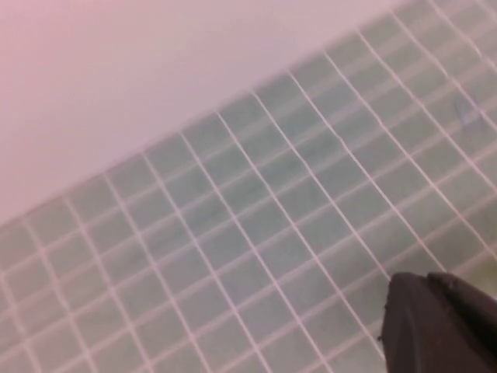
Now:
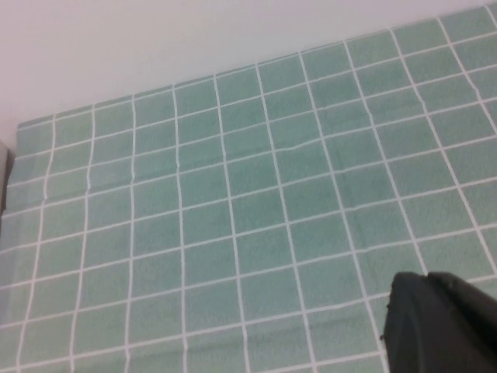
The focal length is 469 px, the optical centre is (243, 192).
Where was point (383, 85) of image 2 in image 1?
[186, 191]
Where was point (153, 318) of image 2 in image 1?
out of view
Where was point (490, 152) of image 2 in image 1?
[284, 250]
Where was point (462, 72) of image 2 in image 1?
[251, 167]
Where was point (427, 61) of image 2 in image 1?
[220, 160]
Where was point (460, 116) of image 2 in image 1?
[256, 216]
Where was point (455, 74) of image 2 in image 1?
[246, 170]
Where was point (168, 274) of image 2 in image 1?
out of view
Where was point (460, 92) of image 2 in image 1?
[252, 189]
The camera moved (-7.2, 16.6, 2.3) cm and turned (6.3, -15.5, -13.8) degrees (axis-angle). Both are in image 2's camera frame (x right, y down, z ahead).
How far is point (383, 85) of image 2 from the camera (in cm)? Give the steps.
In image 1: (186, 191)
Lens distortion: small
With the camera's turn undone = (186, 191) rotated by (-6.3, 15.5, 13.8) degrees = (308, 244)
Shift in y = 244 - 85 = 159 px
Pixels from centre = 244 - 192 = 52 px
Depth = (focal length · move down - pixels from centre · move ahead) / shift = (469 · 16.6 - 52 · 2.3) / 159 = (7785.4 - 119.6) / 159 = 7665.8 / 159 = 48.2 cm
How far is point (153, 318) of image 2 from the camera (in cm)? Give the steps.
In image 1: out of view, so can't triangulate
Depth ≈ 39.4 cm
